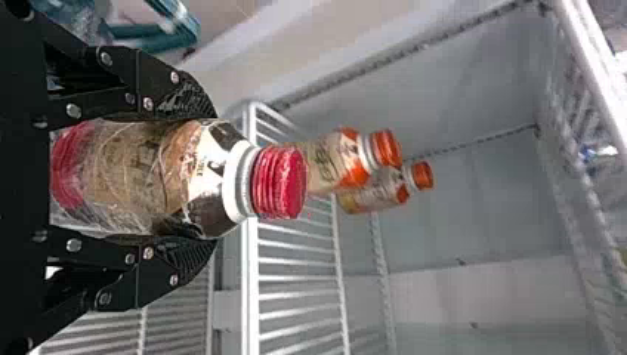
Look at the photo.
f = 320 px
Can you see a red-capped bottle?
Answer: yes
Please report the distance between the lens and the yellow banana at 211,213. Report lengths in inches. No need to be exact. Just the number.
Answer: not in frame
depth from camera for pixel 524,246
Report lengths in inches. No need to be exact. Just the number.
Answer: 19
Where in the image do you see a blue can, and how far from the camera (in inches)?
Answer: no blue can in this image
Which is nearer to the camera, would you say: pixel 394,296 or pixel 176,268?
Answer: pixel 176,268
